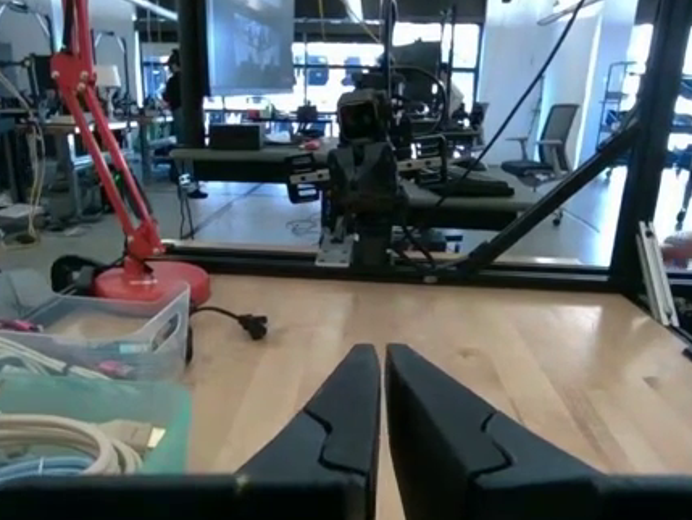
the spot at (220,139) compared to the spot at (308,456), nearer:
the spot at (308,456)
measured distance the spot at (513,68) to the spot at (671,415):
4.5m
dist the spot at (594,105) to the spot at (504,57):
0.9m
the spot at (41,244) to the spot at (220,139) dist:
3.8m
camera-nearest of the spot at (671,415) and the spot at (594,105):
the spot at (671,415)
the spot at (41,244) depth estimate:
4.2m
